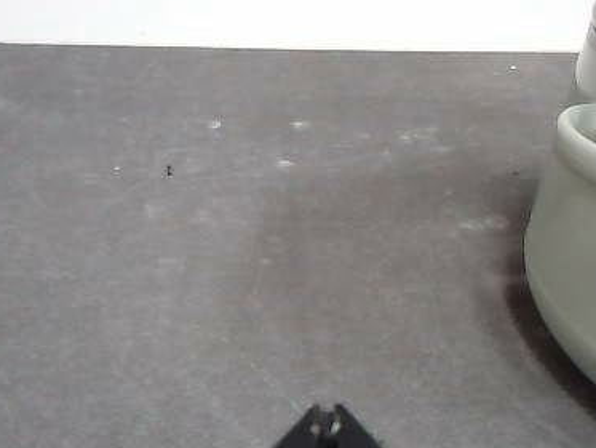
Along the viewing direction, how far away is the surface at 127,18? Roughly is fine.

72 centimeters.

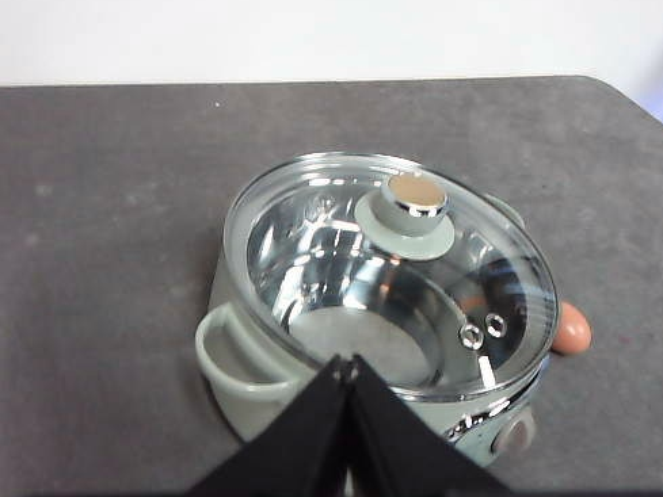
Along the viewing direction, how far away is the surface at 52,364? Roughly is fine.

47 centimeters.

